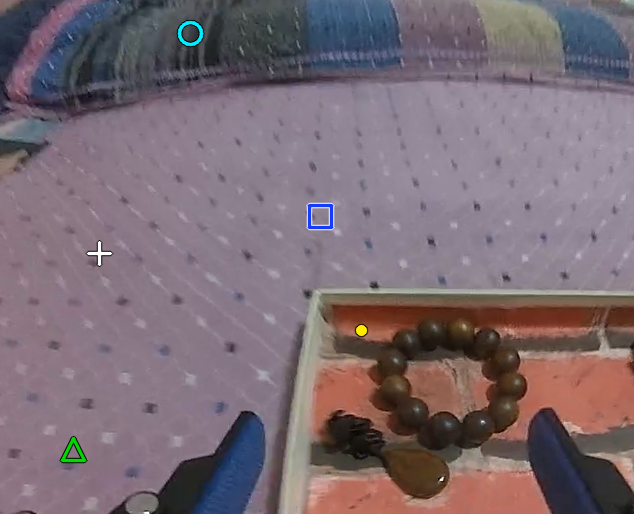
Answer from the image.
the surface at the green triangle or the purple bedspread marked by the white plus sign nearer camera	The surface at the green triangle
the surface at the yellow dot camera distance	312 mm
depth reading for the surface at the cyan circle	793 mm
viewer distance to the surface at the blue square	437 mm
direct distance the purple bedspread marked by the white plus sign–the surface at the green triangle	220 mm
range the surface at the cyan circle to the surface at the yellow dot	747 mm
